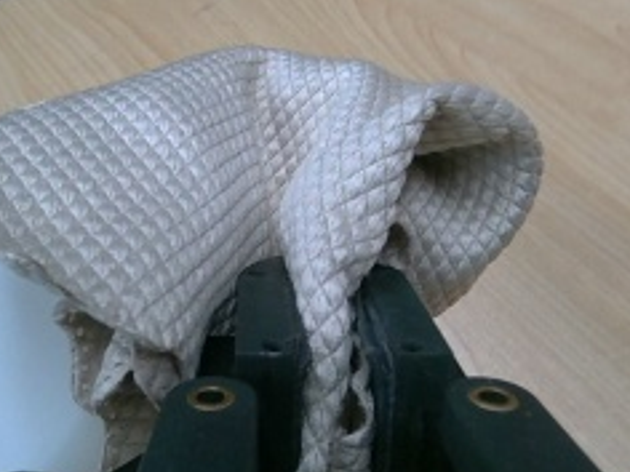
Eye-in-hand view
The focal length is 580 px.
Prompt: Looking at this photo, is the spot at (337, 28) or the beige quilted cloth located at (262, 177) farther from where the picture was taken?
Response: spot at (337, 28)

Prompt: Which one is closer up, the spot at (489, 385) or the spot at (417, 270)?
Response: spot at (489, 385)

Prompt: Report the depth value at the spot at (372, 217). (in millimeters) Just the number.
Response: 91

Prompt: how far away is the spot at (238, 372) from the camera in this shot
(in millimeters) Just the number.
Response: 74

Prompt: Could you estimate how far the spot at (369, 414) is from the camera (millimeters)? Just the number.
Response: 82

Prompt: Please give distance of the spot at (324, 78) from the beige quilted cloth located at (262, 177). (in millimeters) Just the number.
Response: 20

Prompt: how far away is the spot at (417, 270) from the spot at (238, 372)
(in millimeters) Just the number.
Response: 50

Prompt: What's the camera depth reading for the spot at (324, 78) (millimeters)? Just the number.
Response: 100

